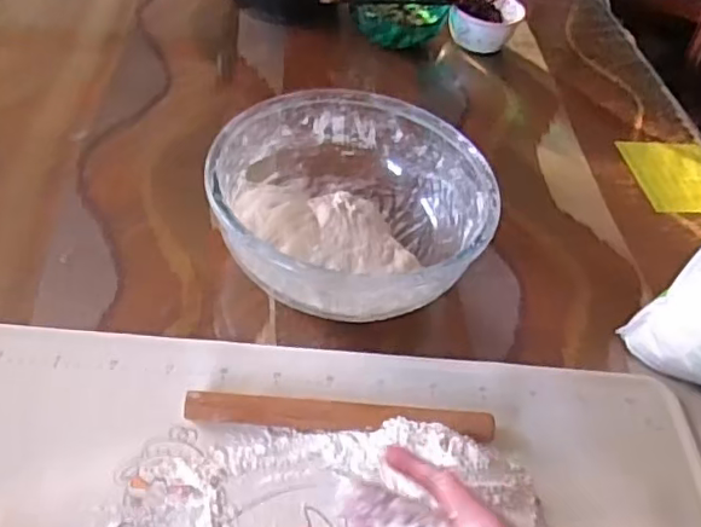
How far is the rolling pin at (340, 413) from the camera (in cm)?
59.9
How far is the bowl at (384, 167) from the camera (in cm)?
71.6
